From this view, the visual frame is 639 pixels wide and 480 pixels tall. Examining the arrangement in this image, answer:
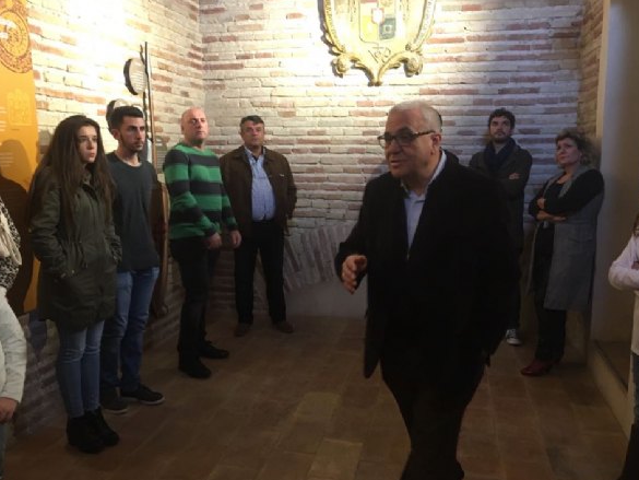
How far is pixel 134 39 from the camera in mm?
4282

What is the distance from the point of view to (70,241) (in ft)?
9.15

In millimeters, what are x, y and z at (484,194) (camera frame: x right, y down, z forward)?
(620, -173, 2094)

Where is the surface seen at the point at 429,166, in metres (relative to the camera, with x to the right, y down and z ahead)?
(0.42, -0.28, 2.12)

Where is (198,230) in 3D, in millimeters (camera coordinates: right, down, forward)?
(-839, -68, 3867)

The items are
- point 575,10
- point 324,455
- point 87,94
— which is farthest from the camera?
point 575,10

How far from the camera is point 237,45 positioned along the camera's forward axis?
539 centimetres

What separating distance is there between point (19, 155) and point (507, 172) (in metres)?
3.48

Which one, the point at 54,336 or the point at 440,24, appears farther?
the point at 440,24

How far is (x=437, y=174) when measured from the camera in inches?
84.1

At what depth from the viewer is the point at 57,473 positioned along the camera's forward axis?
280 centimetres

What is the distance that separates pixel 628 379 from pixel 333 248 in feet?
9.26

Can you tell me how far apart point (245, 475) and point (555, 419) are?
1.89m

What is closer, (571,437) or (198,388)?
(571,437)

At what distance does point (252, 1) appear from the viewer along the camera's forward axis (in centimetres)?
528

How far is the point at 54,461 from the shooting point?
2910 millimetres

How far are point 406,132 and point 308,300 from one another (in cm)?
375

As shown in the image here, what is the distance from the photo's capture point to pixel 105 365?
343 cm

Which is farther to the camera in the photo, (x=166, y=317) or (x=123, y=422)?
(x=166, y=317)

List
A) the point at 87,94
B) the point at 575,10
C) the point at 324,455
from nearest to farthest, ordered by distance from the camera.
1. the point at 324,455
2. the point at 87,94
3. the point at 575,10

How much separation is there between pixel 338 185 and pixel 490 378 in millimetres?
2302

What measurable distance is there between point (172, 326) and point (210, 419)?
1741 mm

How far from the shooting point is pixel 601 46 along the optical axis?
160 inches
